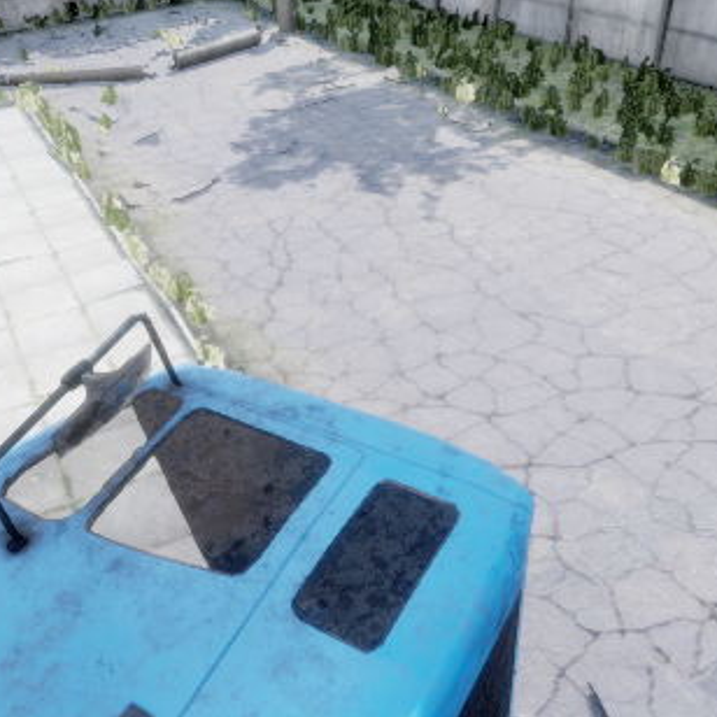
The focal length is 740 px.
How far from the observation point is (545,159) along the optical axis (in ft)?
47.1

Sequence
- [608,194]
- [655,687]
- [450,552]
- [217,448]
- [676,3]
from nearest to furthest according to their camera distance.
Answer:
[450,552] → [217,448] → [655,687] → [608,194] → [676,3]

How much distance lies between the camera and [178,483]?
12.7 feet

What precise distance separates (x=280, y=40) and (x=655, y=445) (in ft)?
60.8

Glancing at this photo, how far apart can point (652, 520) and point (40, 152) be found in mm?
14366

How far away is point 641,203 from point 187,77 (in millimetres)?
12637

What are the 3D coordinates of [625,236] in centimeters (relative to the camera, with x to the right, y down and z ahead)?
(389, -170, 1170)

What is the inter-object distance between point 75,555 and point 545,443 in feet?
19.8

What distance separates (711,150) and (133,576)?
1440 centimetres

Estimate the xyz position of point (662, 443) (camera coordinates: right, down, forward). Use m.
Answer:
(3.08, 0.93, 7.81)

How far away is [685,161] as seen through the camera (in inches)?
550

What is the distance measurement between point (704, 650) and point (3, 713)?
17.6ft

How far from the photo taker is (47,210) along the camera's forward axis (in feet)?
44.2

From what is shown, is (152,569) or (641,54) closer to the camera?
(152,569)

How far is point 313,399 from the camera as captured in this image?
3.17 metres

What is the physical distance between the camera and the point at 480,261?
36.8 ft

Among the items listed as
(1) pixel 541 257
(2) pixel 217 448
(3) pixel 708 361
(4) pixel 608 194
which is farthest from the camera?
(4) pixel 608 194

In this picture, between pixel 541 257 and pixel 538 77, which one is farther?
pixel 538 77

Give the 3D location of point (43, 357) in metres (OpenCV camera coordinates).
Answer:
(-4.11, 0.03, 9.48)

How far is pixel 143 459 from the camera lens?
2.92 meters

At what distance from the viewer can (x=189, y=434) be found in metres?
3.72

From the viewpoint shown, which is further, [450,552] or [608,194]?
[608,194]

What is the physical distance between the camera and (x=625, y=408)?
8.31 meters
